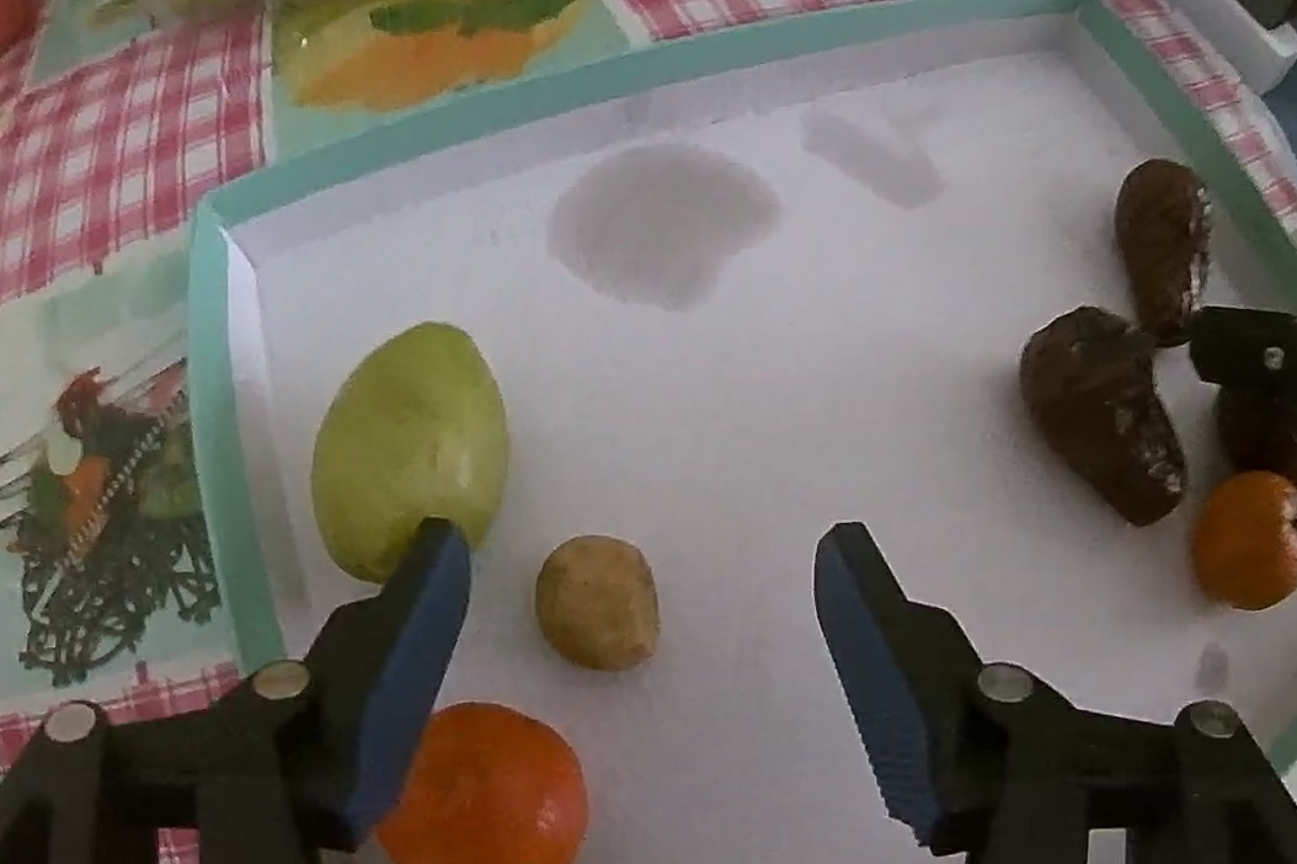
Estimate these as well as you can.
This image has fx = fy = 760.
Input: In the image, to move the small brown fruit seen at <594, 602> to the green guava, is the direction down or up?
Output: up
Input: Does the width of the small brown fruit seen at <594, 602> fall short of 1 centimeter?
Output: no
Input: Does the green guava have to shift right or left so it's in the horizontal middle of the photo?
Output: right
